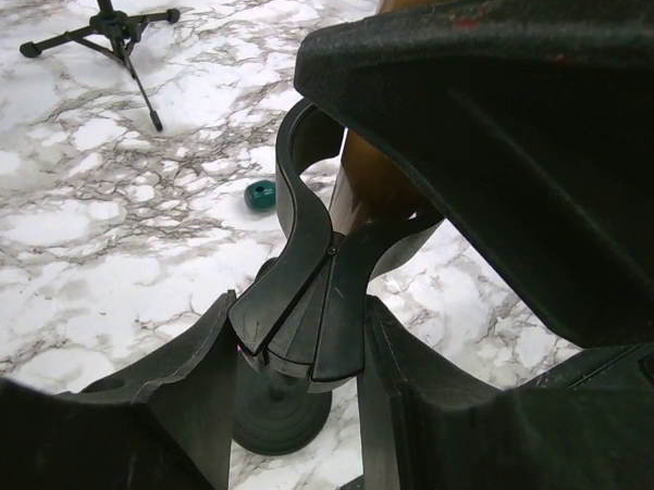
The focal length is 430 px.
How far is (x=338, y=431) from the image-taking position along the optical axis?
0.408 meters

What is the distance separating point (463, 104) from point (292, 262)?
0.229ft

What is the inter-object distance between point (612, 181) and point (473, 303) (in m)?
0.454

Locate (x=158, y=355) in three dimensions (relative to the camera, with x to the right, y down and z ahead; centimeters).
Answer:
(-3.7, 2.4, 9.1)

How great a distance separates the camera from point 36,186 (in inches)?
17.85

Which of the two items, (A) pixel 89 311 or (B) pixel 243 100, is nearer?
(A) pixel 89 311

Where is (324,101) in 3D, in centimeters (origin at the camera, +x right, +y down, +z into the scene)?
(0.0, -3.0, 9.0)

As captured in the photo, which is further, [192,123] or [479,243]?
[192,123]

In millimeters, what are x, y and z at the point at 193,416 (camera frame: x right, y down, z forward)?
(-28, 36, 88)

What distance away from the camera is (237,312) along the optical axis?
0.119 m

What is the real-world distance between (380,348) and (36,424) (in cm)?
7.3

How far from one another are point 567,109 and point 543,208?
0.020m

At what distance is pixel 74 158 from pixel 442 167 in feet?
1.652

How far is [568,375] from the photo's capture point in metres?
0.479

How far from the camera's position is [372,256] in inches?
4.98

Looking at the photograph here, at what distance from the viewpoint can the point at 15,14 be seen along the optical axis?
54.3 centimetres

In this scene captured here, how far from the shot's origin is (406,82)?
0.071 metres

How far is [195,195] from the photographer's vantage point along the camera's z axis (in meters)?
0.484

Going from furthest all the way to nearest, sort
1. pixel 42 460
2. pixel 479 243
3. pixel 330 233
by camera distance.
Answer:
1. pixel 330 233
2. pixel 479 243
3. pixel 42 460

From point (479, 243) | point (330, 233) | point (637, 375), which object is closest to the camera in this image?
point (479, 243)

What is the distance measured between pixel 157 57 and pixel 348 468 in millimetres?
542

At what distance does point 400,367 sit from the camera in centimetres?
8.6
